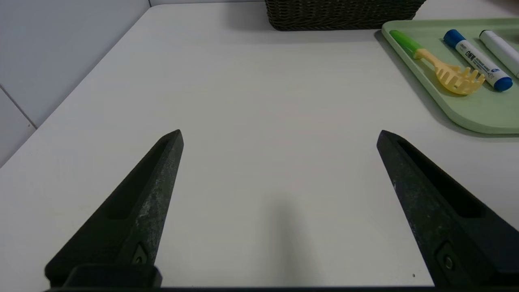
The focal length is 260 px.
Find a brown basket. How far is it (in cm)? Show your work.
Pixel: (294, 14)
Opposite edges: (268, 15), (414, 15)
Apparent span = 414 − 268 = 146 px
Actual span ≈ 23.1 cm
Distance from the camera = focal length × actual span / apparent span = 260 × 23.1 / 146 = 41.1 cm
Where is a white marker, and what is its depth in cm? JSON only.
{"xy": [498, 46], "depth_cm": 34.6}
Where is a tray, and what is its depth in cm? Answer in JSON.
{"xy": [483, 112], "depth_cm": 27.5}
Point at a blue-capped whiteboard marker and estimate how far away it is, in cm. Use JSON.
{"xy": [500, 80], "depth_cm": 29.0}
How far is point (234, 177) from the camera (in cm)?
23.3
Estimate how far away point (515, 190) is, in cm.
21.2
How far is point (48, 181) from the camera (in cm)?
23.8
